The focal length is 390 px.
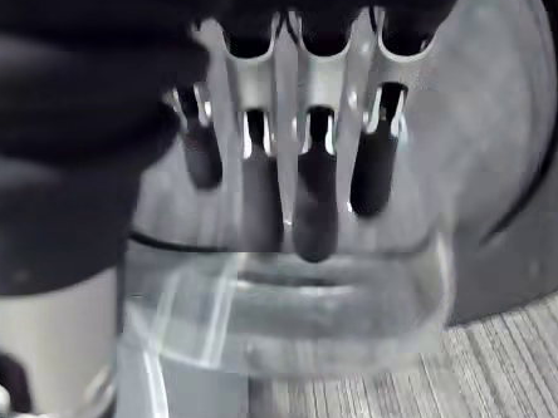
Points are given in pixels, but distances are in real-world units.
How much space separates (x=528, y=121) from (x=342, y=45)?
0.166 meters

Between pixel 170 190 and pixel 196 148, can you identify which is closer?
pixel 196 148

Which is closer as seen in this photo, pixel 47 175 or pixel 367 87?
pixel 47 175

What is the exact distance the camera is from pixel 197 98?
0.149 meters

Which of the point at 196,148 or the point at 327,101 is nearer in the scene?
the point at 327,101

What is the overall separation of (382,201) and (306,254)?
43 millimetres

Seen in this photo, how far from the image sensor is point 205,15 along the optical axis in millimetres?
65

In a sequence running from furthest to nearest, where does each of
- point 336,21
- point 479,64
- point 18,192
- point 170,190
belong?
point 170,190 > point 479,64 > point 336,21 > point 18,192

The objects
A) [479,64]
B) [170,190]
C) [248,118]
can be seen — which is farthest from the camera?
[170,190]

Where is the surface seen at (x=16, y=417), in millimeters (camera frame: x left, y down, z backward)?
(53, 43, -84)

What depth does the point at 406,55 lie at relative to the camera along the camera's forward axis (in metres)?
0.108

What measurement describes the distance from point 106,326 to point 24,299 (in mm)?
18

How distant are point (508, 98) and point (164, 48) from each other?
21.6 centimetres

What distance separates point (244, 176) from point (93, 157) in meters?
0.100

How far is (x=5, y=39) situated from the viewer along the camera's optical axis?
0.050 m

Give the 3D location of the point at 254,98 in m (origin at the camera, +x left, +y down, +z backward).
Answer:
(0.008, -0.037, -0.134)

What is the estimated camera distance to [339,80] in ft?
0.391

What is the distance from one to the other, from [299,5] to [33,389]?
93mm

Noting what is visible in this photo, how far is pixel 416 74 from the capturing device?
0.366ft

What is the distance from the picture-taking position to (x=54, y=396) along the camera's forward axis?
3.34 inches

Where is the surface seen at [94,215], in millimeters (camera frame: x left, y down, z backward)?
(31, 1, -69)

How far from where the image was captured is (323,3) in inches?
3.06

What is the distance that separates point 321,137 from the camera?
0.453 ft
